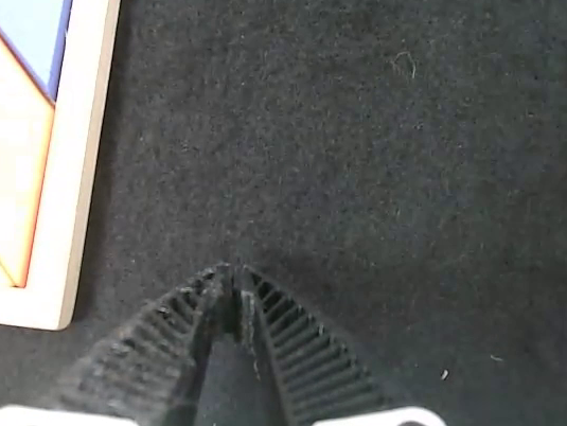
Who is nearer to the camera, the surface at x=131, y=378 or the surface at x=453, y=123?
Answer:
The surface at x=131, y=378.
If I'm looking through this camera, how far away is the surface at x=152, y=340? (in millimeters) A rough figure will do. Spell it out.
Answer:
Ninety-eight millimetres.
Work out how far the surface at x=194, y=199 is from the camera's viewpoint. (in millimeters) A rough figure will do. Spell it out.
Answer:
One hundred forty millimetres.
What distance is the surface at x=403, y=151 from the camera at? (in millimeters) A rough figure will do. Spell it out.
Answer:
One hundred forty millimetres.
